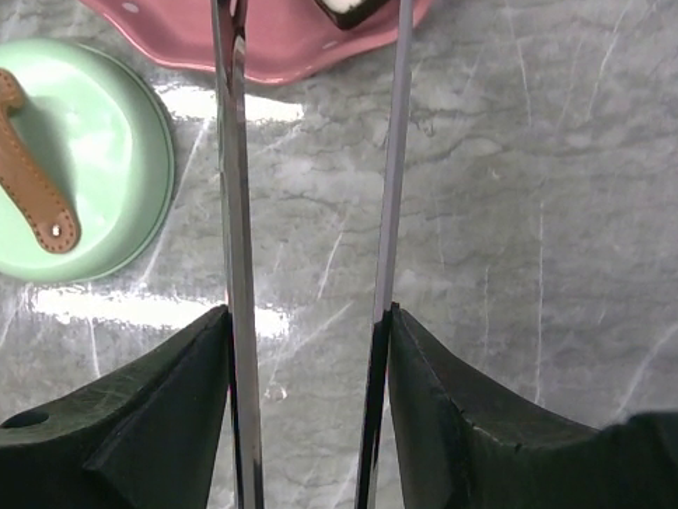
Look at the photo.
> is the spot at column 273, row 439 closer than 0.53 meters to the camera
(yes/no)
yes
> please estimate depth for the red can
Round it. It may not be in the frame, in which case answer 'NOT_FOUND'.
NOT_FOUND
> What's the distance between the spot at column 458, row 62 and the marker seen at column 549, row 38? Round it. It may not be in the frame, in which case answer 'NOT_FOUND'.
NOT_FOUND
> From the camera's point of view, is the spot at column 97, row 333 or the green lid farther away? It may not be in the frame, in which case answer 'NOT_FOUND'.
the spot at column 97, row 333
